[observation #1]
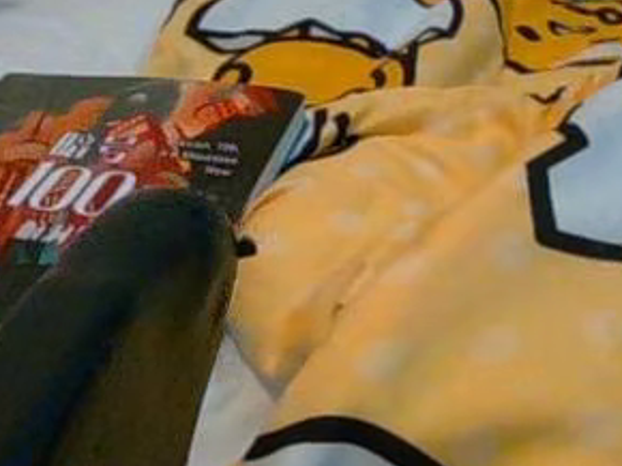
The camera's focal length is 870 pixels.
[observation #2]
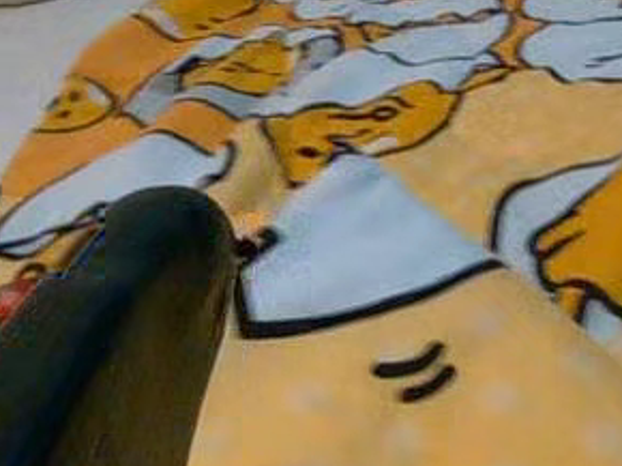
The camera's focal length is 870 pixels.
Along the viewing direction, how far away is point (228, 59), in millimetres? 716 millimeters.
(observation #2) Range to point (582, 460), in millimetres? 222 millimeters.
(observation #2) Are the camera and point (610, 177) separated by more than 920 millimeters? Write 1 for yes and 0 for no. 0
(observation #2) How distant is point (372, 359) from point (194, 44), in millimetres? 581 millimeters.
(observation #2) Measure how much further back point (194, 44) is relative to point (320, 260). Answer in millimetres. 500 millimeters.
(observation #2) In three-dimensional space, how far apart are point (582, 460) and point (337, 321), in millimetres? 83 millimeters.
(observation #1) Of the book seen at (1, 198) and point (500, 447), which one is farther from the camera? The book seen at (1, 198).
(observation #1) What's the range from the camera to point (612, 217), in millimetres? 231 millimeters.
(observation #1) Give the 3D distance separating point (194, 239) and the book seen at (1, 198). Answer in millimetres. 251 millimeters.
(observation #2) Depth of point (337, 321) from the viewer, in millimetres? 267 millimeters.
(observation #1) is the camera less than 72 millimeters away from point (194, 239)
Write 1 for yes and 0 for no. 0
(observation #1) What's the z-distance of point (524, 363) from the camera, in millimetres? 207 millimeters.
